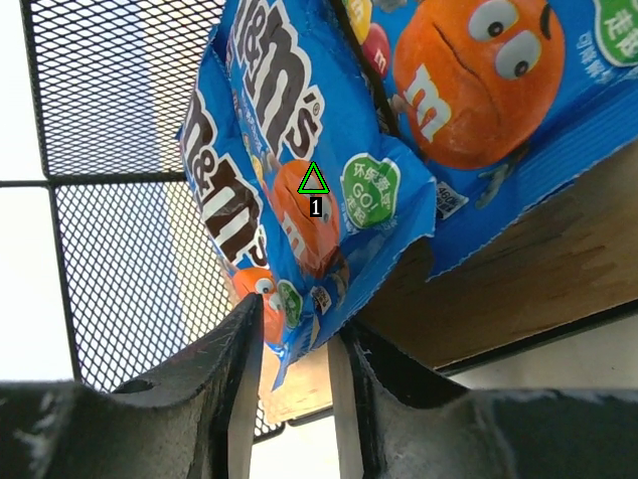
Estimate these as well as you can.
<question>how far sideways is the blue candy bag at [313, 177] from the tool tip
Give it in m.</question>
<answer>right: 0.005 meters</answer>
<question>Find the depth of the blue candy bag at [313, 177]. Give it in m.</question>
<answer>0.105 meters</answer>
